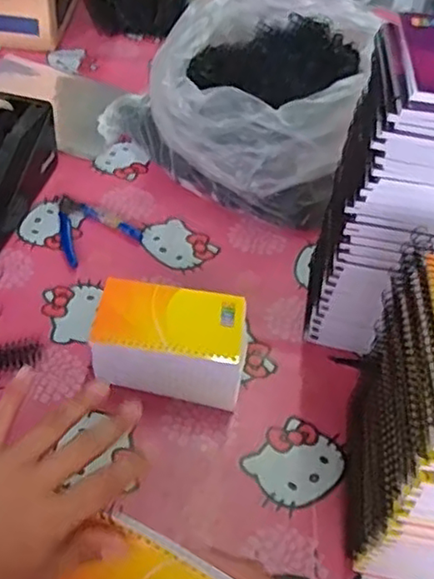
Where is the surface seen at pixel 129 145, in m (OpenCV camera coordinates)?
(-0.121, -0.199, 0.881)

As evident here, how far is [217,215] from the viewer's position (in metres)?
0.783

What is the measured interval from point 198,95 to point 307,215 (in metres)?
0.187

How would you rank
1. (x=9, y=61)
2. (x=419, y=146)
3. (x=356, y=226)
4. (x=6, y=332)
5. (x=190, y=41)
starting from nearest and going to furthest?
(x=419, y=146) < (x=356, y=226) < (x=6, y=332) < (x=190, y=41) < (x=9, y=61)

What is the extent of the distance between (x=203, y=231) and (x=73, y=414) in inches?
15.21

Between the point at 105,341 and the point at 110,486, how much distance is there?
0.584ft

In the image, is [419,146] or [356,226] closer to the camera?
[419,146]

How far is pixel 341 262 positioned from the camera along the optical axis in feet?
1.882

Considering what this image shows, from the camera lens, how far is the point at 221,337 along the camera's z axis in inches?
22.75

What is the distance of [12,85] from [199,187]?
430mm

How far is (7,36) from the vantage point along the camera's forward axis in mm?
1037

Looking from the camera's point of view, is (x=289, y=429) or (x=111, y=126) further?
(x=111, y=126)

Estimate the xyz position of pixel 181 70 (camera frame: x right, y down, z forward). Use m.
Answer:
(-0.045, -0.274, 0.804)

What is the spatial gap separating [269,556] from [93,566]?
0.154 m

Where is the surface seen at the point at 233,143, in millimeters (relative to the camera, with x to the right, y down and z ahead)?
(19, -168, 744)

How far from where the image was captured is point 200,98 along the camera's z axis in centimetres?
73.3

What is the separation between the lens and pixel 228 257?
0.737 m

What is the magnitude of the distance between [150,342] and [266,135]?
11.94 inches

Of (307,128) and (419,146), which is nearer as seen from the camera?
(419,146)

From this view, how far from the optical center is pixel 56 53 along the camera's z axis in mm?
1029

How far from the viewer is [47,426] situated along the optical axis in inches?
15.94

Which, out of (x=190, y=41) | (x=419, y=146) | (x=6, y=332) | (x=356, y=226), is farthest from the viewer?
(x=190, y=41)

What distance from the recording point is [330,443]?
0.581m
